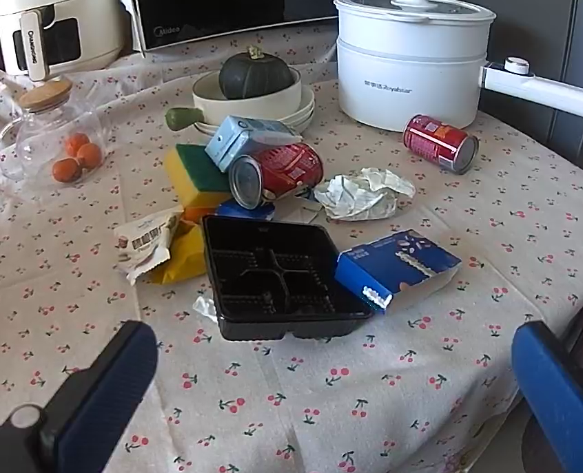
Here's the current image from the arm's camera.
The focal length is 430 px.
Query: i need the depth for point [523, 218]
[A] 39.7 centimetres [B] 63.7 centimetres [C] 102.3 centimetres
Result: A
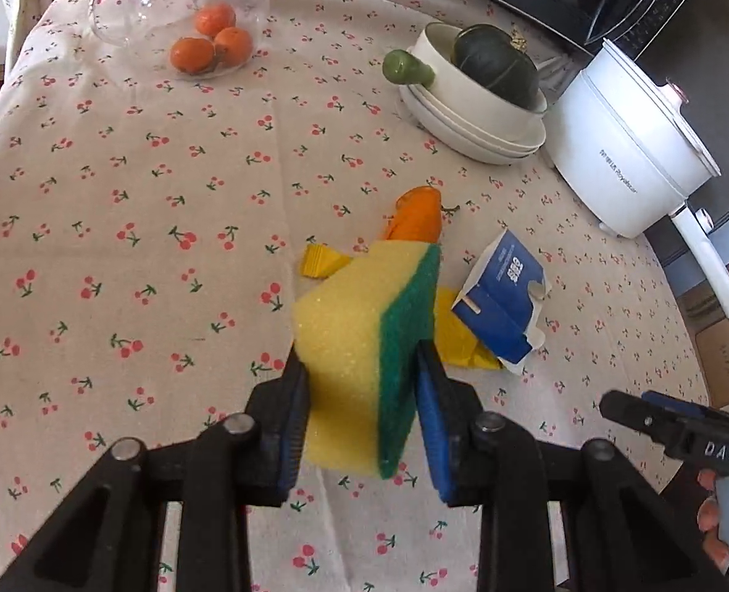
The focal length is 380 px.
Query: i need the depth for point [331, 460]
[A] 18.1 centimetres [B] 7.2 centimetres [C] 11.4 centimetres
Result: C
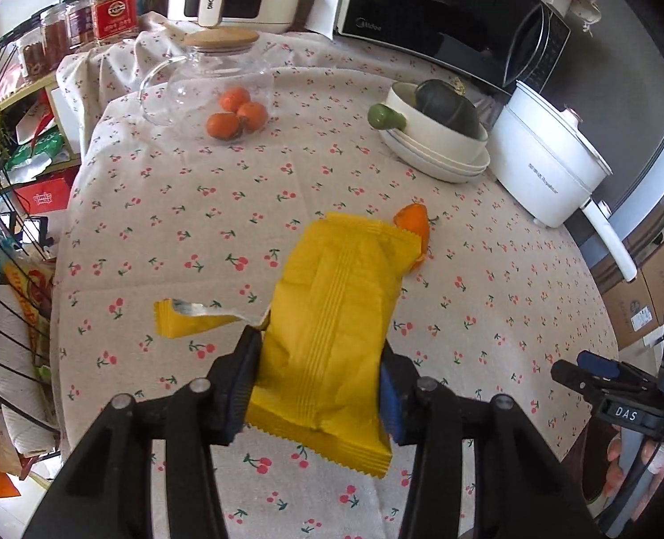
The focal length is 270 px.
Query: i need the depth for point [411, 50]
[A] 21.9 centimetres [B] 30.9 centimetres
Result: B
